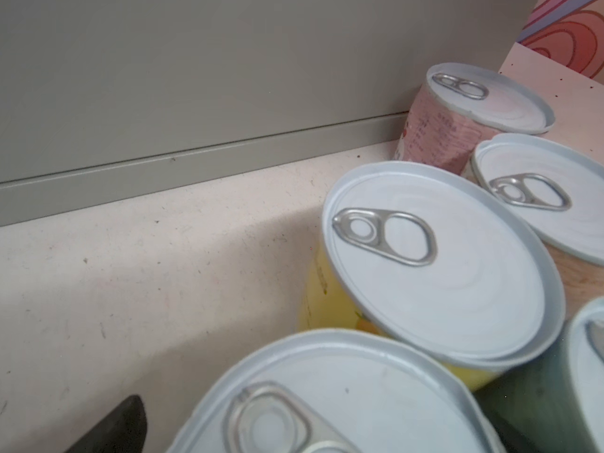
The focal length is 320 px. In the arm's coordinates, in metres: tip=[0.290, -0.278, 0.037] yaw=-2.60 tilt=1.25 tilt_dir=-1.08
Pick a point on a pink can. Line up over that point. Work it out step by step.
Pink can: pixel (471, 104)
Where the gripper would land: (297, 417)
Offset right in the image: about 0.091 m
Offset up in the image: about 0.142 m
Image right, in the arm's axes = (cos(yaw), sin(yaw)) = (cos(-2.60), sin(-2.60)) = (-0.857, -0.516)
Image up, in the arm's axes = (-sin(yaw), cos(yaw)) = (0.516, -0.857)
Move = offset right * image right + offset up * image up = 0.091 * (-0.857, -0.516) + 0.142 * (0.516, -0.857) = (-0.005, -0.169) m
Goal = tip + move = (0.290, -0.278) + (-0.005, -0.169) = (0.285, -0.447) m
Distance to move = sqrt((-0.005)^2 + (-0.169)^2) = 0.169 m
Lined up before moving (within 0.02 m)? 0.169 >= 0.02, so no
